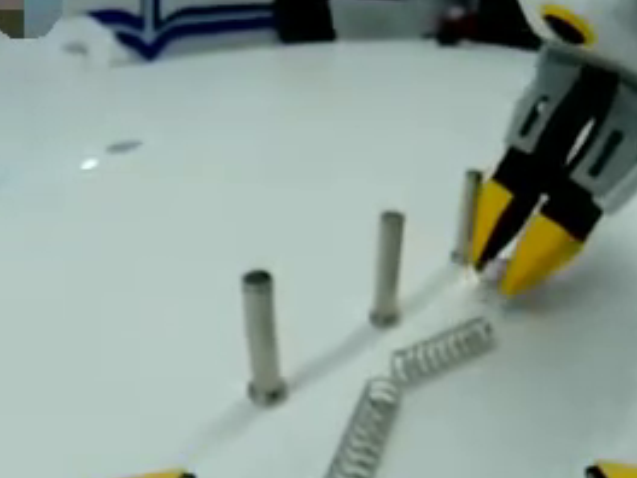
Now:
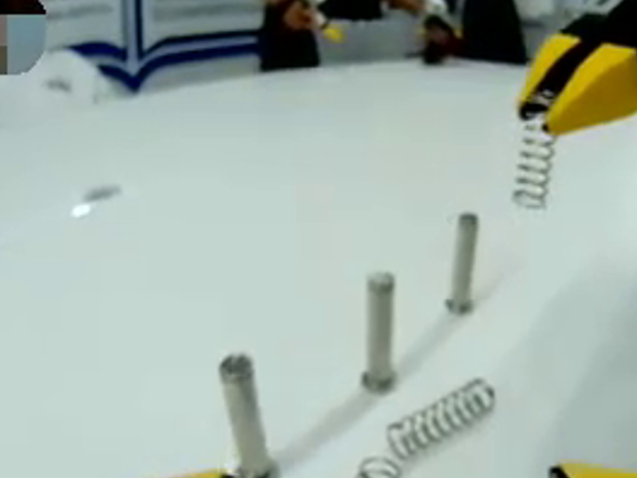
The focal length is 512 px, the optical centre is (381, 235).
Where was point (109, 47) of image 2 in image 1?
[127, 15]
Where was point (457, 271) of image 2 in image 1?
[462, 224]
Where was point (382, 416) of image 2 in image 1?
[387, 345]
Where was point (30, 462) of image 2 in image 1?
[47, 379]
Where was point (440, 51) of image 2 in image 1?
[455, 34]
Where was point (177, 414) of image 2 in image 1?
[193, 338]
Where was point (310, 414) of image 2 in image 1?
[319, 341]
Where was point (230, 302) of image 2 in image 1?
[246, 244]
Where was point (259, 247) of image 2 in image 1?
[275, 197]
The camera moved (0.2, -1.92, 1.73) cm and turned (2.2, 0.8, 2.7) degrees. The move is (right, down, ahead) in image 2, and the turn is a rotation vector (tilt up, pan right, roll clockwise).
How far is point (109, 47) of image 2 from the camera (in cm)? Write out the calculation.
In image 1: (127, 15)
Lens distortion: too large to triangulate
Depth by eye: about 193.3 cm
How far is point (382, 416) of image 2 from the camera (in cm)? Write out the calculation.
In image 1: (387, 345)
Lens distortion: too large to triangulate
Depth by eye: about 21.8 cm
